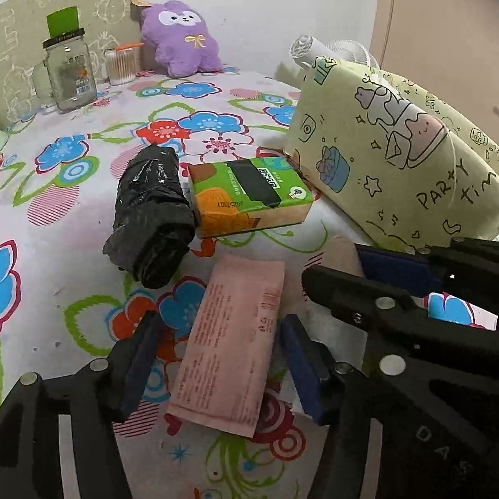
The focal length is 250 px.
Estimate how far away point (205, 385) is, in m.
0.099
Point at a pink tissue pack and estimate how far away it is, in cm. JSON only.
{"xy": [218, 390], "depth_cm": 9.8}
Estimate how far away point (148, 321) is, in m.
0.104
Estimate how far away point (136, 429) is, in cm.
9.2
